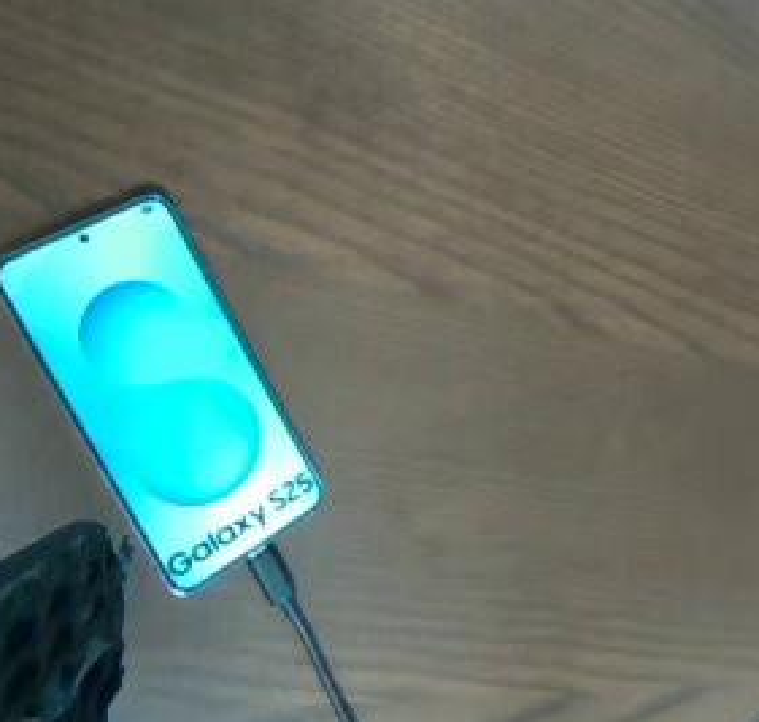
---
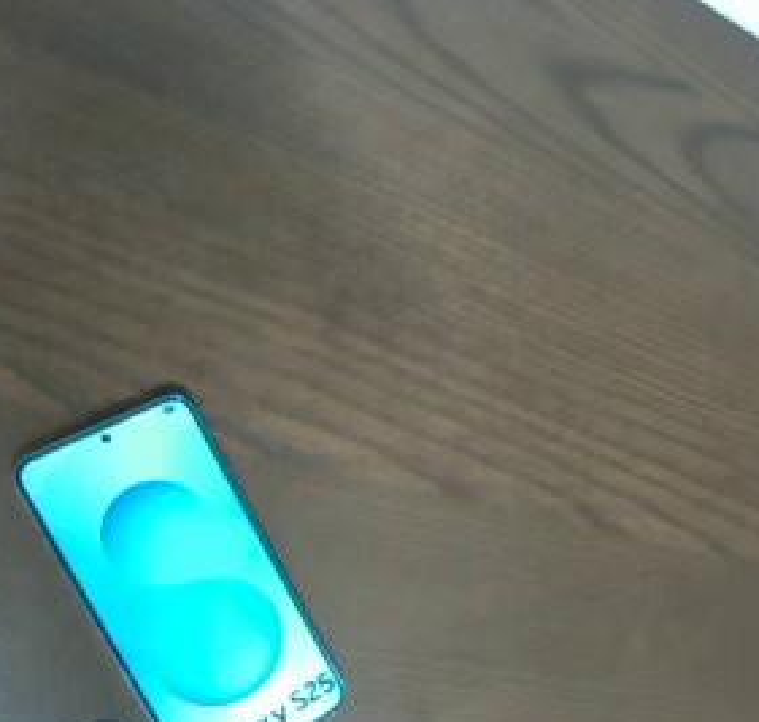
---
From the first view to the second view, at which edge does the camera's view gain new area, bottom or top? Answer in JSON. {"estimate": "top"}
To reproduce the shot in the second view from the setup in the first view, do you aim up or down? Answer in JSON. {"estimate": "up"}
